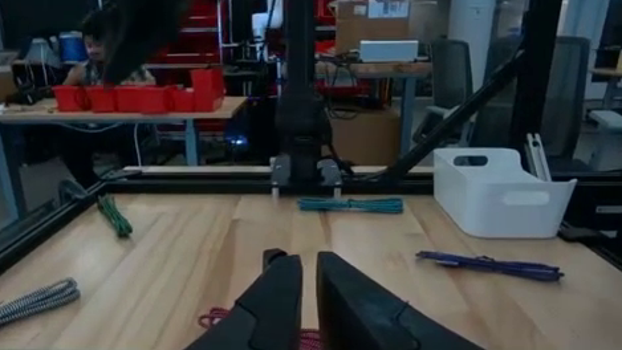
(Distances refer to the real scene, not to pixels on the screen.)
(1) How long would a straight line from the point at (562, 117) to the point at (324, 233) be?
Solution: 2.14 metres
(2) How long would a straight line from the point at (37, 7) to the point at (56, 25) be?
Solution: 0.25 metres
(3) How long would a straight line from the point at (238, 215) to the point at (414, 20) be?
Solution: 2.19 metres
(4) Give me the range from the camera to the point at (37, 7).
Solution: 4.30 metres
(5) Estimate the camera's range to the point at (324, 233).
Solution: 0.61 metres
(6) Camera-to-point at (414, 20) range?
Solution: 2.53 metres
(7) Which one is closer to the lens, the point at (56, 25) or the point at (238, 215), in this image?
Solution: the point at (238, 215)
